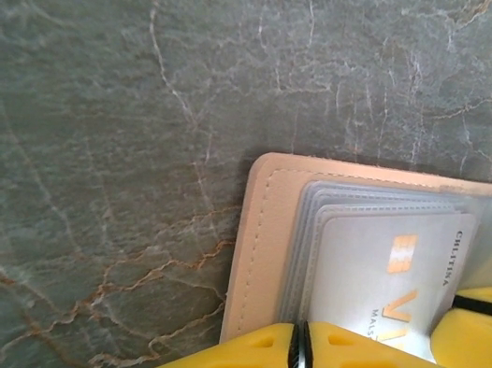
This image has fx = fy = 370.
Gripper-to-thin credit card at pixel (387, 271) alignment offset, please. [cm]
2.4 cm to the right and 1.1 cm up to line up with the thin credit card at pixel (387, 271).

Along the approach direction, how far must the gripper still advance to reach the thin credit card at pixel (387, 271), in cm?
1.4 cm more.

